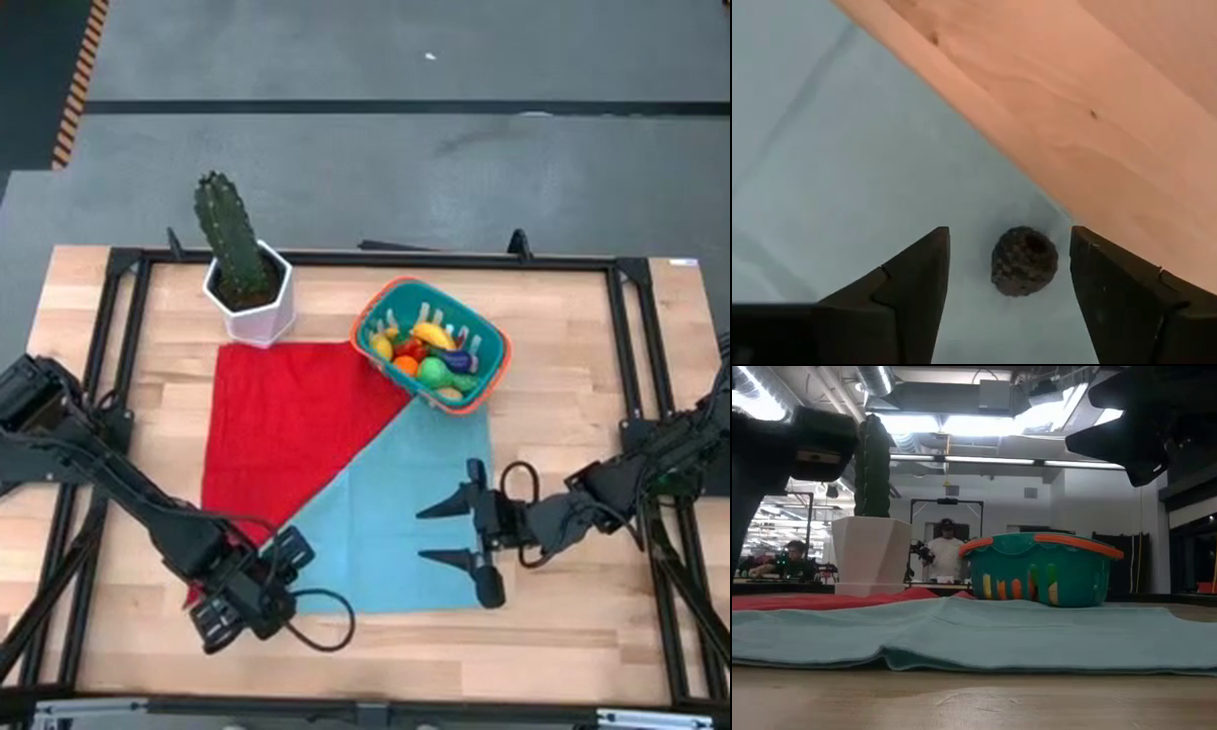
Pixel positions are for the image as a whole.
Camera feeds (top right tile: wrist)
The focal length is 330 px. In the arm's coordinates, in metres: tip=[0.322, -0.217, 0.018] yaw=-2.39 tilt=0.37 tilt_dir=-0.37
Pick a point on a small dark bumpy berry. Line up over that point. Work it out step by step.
Small dark bumpy berry: pixel (1024, 260)
Going straight down, the gripper lands at: (1014, 239)
Gap right in the picture ~ 0.004 m
Gap up in the picture ~ -0.006 m
Picture right, in the arm's axes = (cos(yaw), sin(yaw)) = (cos(-2.39), sin(-2.39)) = (-0.731, -0.683)
Picture up, in the arm's axes = (-sin(yaw), cos(yaw)) = (0.683, -0.731)
Move = gap right * picture right + gap up * picture up = 0.004 * (-0.731, -0.683) + (-0.006) * (0.683, -0.731) = (-0.007, 0.002) m
Target = tip + move = (0.322, -0.217) + (-0.007, 0.002) = (0.315, -0.215) m
Length of the move = sqrt((-0.007)**2 + 0.002**2) = 0.007 m
Lined up before the move (within 0.02 m)? 0.007 < 0.02, so yes
